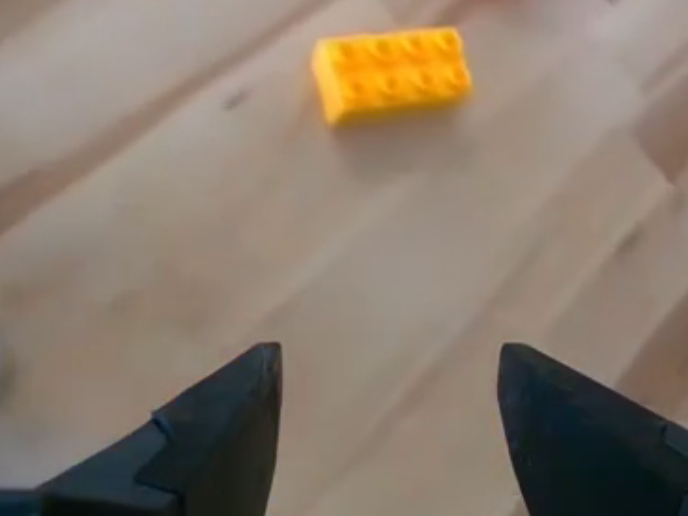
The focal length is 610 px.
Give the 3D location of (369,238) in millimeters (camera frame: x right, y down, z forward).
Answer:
(11, -9, 268)

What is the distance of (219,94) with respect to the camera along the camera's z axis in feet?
0.850

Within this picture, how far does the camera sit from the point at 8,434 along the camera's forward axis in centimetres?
21.7

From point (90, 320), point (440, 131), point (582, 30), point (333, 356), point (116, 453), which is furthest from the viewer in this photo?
point (582, 30)

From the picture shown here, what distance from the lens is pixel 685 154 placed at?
1.074 feet

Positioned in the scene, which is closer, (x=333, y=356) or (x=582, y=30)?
(x=333, y=356)

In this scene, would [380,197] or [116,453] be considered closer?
[116,453]

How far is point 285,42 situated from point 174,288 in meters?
0.120

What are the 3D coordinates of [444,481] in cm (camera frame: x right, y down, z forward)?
(4.3, 9.7, 26.1)

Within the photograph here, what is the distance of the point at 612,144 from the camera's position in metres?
0.314

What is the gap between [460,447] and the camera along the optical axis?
0.870 feet

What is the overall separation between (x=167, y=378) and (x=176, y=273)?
0.041m

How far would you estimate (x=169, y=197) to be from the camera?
24.7 centimetres

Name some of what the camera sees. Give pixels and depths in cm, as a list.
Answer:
- yellow block (393, 71): 26.0 cm

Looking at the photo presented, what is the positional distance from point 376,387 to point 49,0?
0.208m

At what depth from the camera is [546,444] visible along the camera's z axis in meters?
0.086

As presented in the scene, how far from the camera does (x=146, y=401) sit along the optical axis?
0.232 meters

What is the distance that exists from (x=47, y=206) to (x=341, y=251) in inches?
4.66
